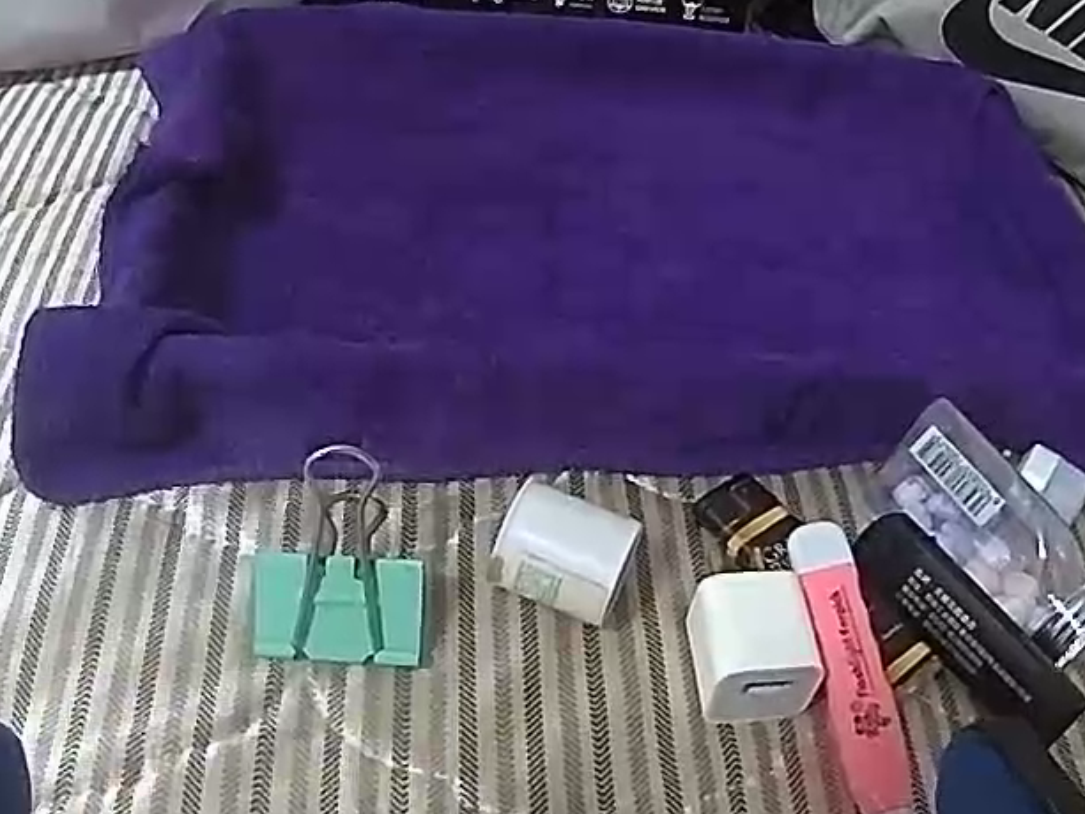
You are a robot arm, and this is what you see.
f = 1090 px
How far does the green binder clip located at <330, 600> lie from the point of view of this shot (cm)? Number only.

25.5

What would you say the width of the white charger cube located at <753, 648> is (cm)? Number only.

2.9

The pink highlighter located at <861, 703> — depth (cm)? Number only.

24.0

Find the distance between the purple towel located at <429, 241> and the camera. Report lengths in cm. Number only.

36.6

